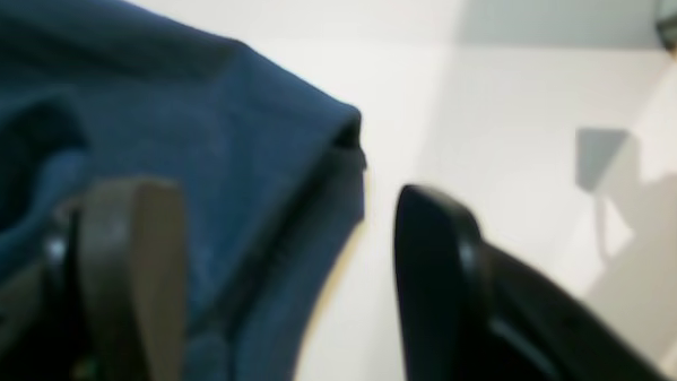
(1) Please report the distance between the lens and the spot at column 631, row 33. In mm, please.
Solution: 380 millimetres
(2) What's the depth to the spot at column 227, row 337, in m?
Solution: 0.226 metres
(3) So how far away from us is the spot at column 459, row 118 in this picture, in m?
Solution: 0.306 metres
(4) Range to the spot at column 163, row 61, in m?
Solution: 0.228 metres
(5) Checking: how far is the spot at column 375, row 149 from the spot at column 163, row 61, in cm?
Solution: 9.8 centimetres
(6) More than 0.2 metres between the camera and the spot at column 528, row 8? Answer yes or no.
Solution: yes
